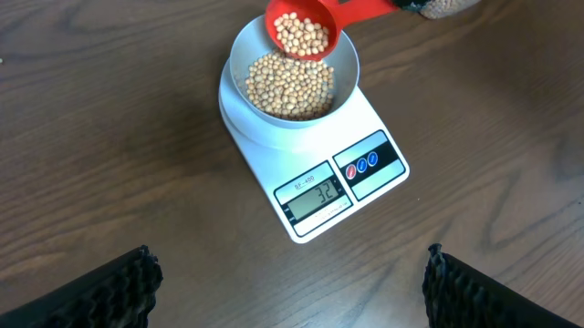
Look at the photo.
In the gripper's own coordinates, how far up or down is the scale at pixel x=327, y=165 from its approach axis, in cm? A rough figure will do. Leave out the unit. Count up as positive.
-7
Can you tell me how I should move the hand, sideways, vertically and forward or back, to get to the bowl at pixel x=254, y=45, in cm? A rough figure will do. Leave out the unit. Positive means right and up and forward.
(-4, 5, 25)
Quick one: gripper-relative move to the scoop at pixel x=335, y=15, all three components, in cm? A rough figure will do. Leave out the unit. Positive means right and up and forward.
(3, 8, 18)
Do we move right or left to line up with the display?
right
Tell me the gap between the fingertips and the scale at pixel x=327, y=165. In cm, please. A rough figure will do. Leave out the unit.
22
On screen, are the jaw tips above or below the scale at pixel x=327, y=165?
below
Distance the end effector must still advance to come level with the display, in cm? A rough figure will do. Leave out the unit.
19
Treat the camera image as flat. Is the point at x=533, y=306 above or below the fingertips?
below
